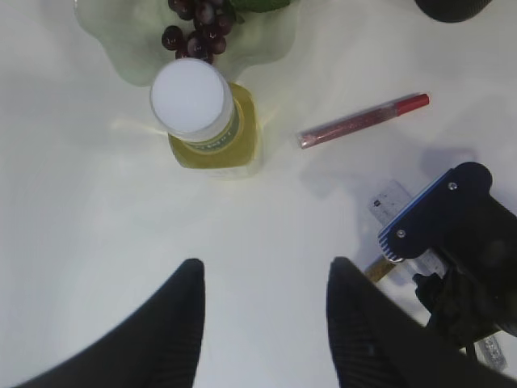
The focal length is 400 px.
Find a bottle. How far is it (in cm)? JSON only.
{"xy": [203, 121], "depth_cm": 19.8}
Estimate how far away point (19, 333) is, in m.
0.40
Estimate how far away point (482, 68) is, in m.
0.40
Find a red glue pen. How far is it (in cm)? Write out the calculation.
Location: (363, 121)
Opposite edges: (298, 142), (428, 96)
Size in the image = sqrt((428 - 298)**2 + (142 - 96)**2) = 138 px
Real size ~ 13.3 cm
Distance from the camera = focal length * real size / size in the image = 400 * 13.3 / 138 = 38.6 cm
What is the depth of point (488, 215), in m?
0.26
